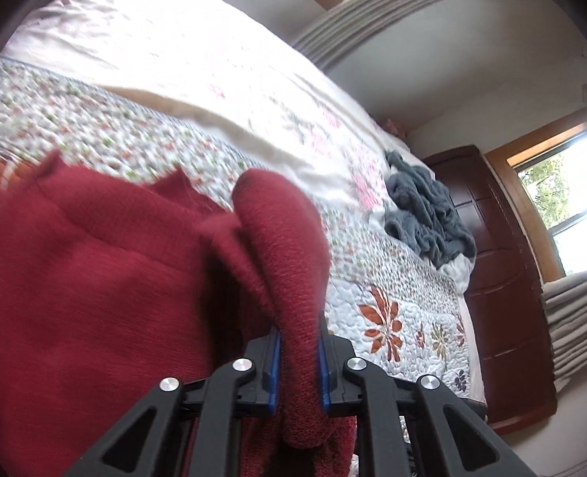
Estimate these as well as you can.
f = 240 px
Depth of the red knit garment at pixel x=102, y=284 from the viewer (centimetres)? Approximately 14.4 centimetres.
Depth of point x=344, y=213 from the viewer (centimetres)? Approximately 50.2 centimetres.
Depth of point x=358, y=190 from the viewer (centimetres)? Approximately 60.9 centimetres.
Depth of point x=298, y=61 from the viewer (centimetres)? Approximately 79.9 centimetres.
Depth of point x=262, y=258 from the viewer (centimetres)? Approximately 11.2 centimetres.
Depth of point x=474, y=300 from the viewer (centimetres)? Approximately 93.8 centimetres.
